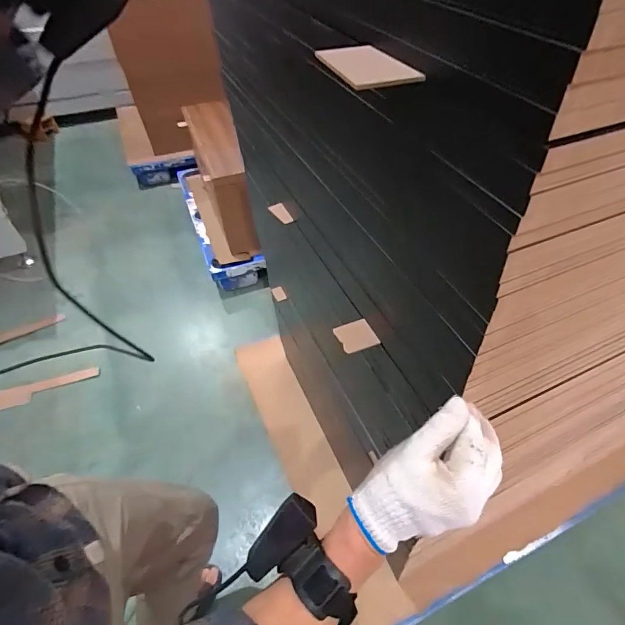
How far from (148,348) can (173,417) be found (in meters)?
0.41

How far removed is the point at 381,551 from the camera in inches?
12.93

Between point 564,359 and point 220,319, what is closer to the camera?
point 564,359

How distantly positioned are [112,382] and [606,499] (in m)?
1.76

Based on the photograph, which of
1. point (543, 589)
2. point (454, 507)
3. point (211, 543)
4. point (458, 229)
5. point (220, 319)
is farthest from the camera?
point (220, 319)

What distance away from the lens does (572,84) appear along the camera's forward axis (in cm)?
17.3

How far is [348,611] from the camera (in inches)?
12.42

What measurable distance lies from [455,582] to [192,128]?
7.589 feet

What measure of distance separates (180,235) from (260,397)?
4.836 feet

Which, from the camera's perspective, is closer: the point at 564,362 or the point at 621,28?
the point at 621,28

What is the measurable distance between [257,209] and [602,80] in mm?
1641

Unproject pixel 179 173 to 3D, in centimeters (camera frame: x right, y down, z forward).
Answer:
(-79.6, -83.9, 267.5)

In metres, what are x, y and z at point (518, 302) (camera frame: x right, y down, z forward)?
(0.147, -0.007, 0.277)

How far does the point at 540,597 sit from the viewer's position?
3.108ft

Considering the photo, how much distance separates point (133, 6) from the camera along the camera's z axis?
210.5cm

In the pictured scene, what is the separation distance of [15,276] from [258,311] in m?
1.30

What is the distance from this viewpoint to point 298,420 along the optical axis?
1.27m

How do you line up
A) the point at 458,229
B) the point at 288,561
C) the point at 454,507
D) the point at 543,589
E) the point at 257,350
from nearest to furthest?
the point at 454,507
the point at 288,561
the point at 458,229
the point at 543,589
the point at 257,350

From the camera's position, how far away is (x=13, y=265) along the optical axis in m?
2.25

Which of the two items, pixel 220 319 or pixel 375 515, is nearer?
pixel 375 515

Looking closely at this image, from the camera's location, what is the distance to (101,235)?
100.70 inches

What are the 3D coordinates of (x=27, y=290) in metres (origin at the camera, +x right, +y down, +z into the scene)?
(-1.393, -0.096, 2.202)

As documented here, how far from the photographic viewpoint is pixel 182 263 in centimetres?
226.4
